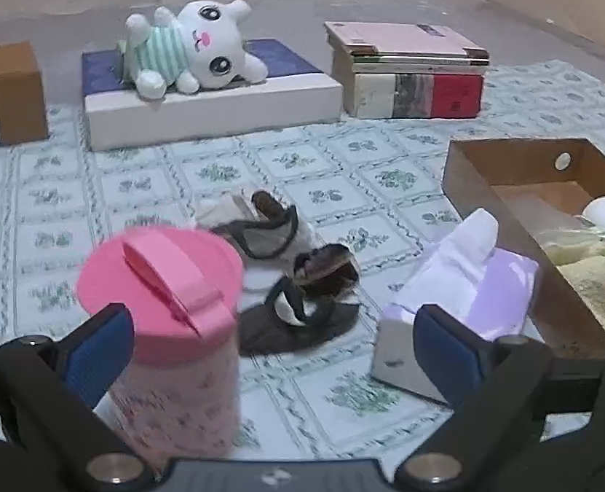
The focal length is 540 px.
### Which is the more distant of point (142, 246) and point (536, 279)?
point (536, 279)

### Point (33, 6) is how far from the camera?
approximately 1368 mm

### What's the distance to point (362, 13) from the camera position?
approximately 1361 mm

### Please compute the straight-line distance between point (33, 6) and point (319, 162).
approximately 1237 mm

